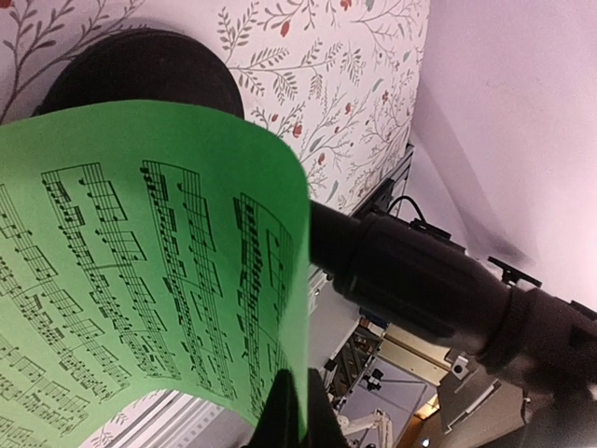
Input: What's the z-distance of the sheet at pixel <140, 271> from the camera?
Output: Approx. 11.9 centimetres.
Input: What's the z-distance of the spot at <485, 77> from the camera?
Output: Approx. 41.8 centimetres.
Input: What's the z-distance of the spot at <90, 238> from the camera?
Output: Approx. 10.3 centimetres.
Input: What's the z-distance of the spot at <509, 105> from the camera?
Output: Approx. 41.7 centimetres.
